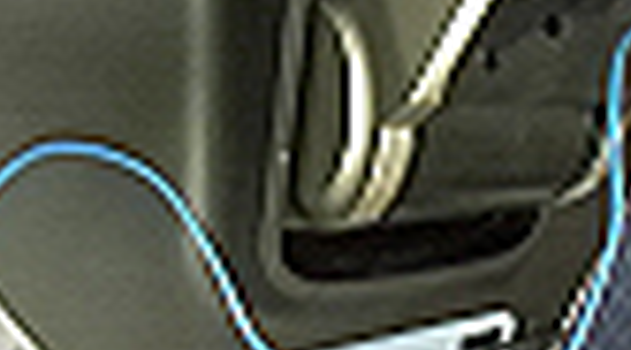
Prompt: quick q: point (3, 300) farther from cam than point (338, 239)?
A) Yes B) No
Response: B) No

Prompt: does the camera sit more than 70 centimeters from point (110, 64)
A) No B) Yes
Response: A) No

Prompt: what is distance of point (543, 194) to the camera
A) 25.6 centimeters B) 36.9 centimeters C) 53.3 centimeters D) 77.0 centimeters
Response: B) 36.9 centimeters

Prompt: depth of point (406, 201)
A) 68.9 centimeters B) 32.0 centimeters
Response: B) 32.0 centimeters

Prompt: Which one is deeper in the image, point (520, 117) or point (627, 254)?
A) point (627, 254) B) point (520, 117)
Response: A) point (627, 254)

